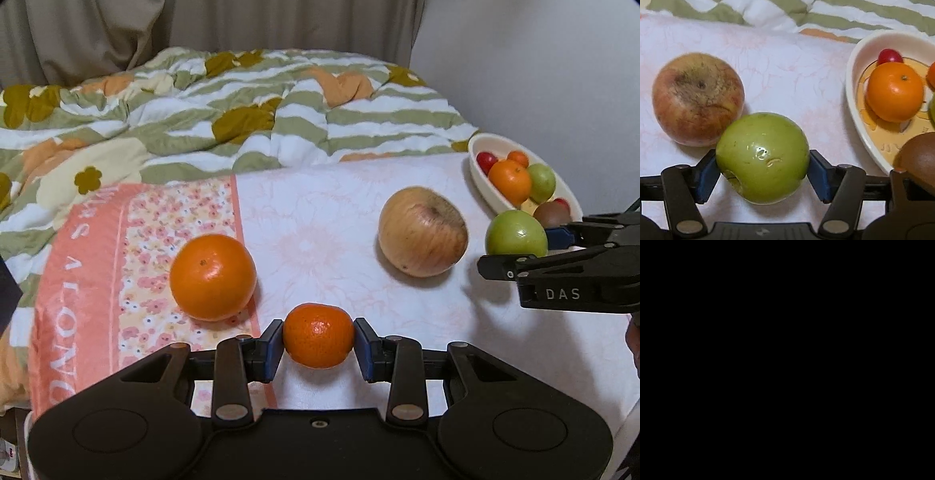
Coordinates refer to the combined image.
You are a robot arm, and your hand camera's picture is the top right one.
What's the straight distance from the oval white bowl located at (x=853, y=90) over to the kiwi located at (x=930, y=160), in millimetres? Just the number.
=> 91
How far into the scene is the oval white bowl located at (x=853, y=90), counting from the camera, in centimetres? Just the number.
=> 21.6
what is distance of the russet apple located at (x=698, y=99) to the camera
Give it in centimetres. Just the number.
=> 15.5
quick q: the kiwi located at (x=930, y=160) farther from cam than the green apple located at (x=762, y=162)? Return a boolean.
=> True
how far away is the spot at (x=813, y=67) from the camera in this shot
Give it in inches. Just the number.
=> 10.1
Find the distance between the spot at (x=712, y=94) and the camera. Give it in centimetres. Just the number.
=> 16.1
